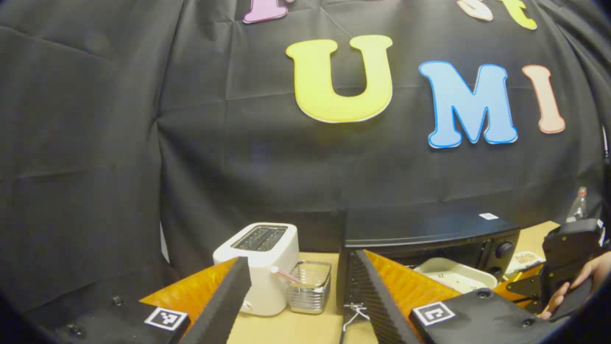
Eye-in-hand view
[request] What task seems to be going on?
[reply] Someone seems to be using hand-held grippers to work with kitchen items on a table, though the exact step isn't clear.
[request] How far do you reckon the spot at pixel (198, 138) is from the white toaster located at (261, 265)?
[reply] 575 mm
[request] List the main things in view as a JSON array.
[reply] ["black cloth backdrop", "colorful letters", "white toaster", "wire basket", "black oven", "table", "gripper fingers", "bottle", "hand"]
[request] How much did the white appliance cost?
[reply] The photo can't show what the white appliance cost.
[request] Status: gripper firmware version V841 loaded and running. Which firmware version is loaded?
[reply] Version V841.
